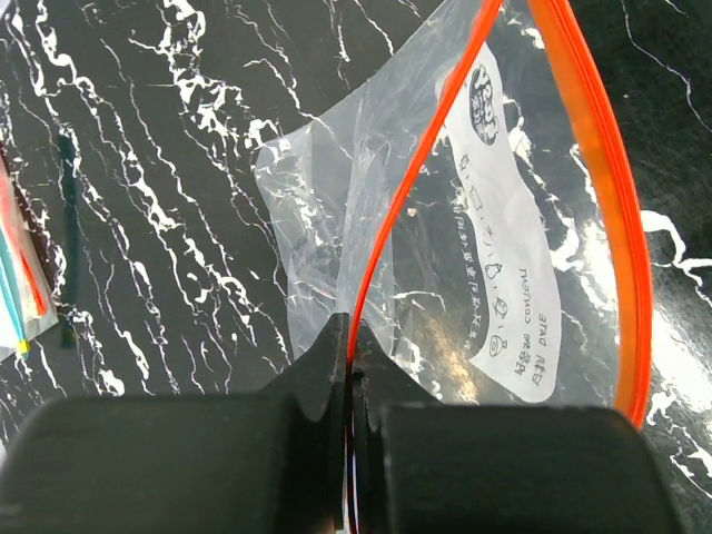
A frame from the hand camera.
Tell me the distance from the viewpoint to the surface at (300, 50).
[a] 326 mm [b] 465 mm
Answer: a
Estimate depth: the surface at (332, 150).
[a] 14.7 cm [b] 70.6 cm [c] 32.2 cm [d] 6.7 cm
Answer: c
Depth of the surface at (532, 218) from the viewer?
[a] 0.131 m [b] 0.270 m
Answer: b
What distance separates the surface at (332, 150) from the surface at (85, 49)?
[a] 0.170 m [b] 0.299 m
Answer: b
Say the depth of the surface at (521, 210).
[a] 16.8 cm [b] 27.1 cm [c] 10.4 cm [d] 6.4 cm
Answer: b
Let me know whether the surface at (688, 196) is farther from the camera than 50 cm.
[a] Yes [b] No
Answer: b
